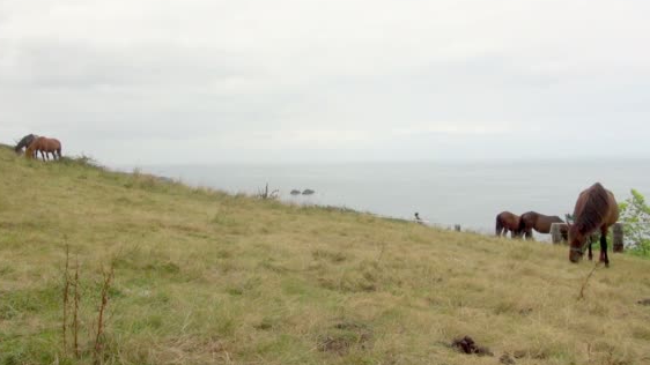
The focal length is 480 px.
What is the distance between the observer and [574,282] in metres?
7.16

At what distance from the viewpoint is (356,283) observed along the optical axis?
586cm

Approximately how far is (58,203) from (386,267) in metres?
6.80

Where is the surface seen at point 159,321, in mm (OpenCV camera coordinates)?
(-1271, 1067, 3678)

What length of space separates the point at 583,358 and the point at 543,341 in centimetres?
37

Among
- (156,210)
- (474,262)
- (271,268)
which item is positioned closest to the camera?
(271,268)

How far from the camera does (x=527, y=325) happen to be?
4720 millimetres

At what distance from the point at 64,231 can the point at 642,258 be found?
486 inches

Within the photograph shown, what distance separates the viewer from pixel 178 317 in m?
3.79

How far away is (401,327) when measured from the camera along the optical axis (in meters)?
4.28

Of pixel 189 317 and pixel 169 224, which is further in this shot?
pixel 169 224

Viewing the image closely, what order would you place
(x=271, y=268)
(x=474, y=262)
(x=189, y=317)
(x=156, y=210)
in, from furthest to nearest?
1. (x=156, y=210)
2. (x=474, y=262)
3. (x=271, y=268)
4. (x=189, y=317)

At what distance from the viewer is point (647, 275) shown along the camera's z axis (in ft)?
26.6

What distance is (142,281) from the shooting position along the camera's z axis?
5.11 metres

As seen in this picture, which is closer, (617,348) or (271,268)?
(617,348)

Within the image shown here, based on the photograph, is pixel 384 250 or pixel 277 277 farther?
pixel 384 250

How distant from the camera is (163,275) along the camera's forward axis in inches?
215

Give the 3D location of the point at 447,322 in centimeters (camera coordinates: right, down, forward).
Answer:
(114, 132, 454)

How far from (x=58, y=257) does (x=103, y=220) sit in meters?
2.89

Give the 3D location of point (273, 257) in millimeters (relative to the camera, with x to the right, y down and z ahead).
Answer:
(-751, 1087, 7014)

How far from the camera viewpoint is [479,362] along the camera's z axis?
3.58 metres

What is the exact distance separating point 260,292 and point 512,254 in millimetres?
6346

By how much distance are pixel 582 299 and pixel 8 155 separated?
62.3 ft
